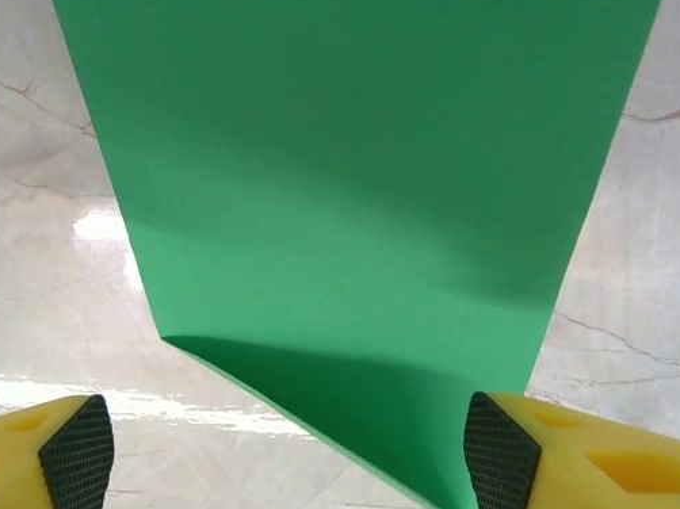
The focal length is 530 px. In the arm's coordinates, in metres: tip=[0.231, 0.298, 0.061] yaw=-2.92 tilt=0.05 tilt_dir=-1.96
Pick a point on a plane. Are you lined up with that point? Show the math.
Plane: at (367, 164)
Spot straight below the gripper: (281, 276)
Gap right in the image: about 0.021 m
Gap up in the image: about 0.030 m
Image right, in the arm's axes = (cos(yaw), sin(yaw)) = (cos(-2.92), sin(-2.92)) = (-0.976, -0.220)
Image up, in the arm's axes = (-sin(yaw), cos(yaw)) = (0.220, -0.976)
Move = gap right * image right + gap up * image up = 0.021 * (-0.976, -0.220) + 0.030 * (0.220, -0.976) = (-0.014, -0.034) m
Goal = tip + move = (0.231, 0.298) + (-0.014, -0.034) = (0.217, 0.264) m
Distance to move = sqrt((-0.014)^2 + (-0.034)^2) = 0.037 m
Lined up (within 0.02 m)? 0.037 >= 0.02, so no
